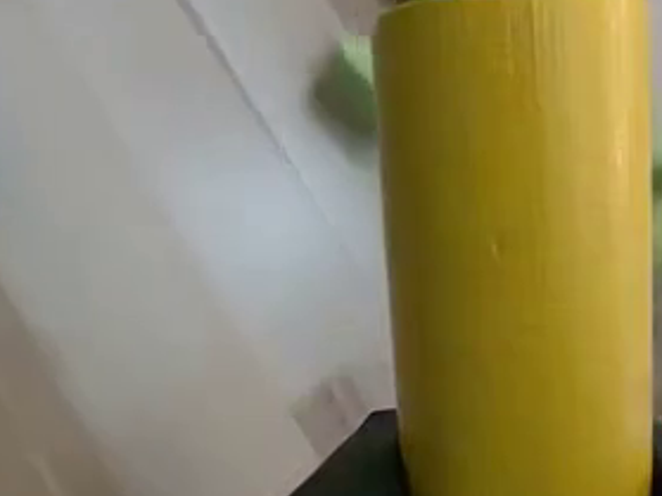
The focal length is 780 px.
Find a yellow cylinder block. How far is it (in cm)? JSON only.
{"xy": [523, 276], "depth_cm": 7.7}
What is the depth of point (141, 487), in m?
0.223
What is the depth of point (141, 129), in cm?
23.8
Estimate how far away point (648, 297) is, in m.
0.086
